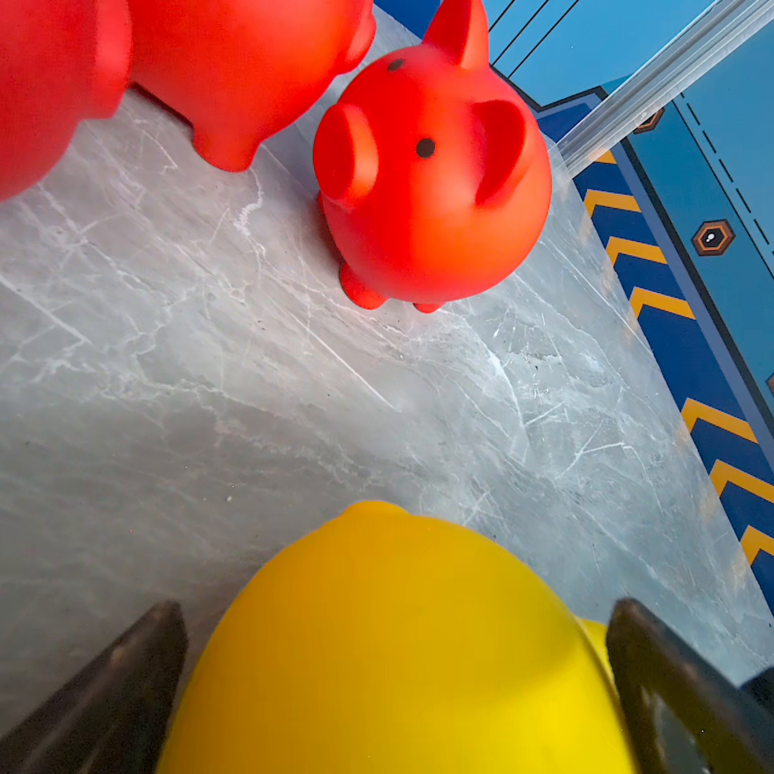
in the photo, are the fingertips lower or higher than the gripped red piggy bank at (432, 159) The fingertips are lower in the photo.
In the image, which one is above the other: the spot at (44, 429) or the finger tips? The spot at (44, 429) appears above the finger tips in the image.
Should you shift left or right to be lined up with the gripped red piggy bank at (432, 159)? From what I can see, right.
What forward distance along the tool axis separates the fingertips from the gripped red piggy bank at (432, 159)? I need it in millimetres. The gripped red piggy bank at (432, 159) is 116 millimetres ahead.
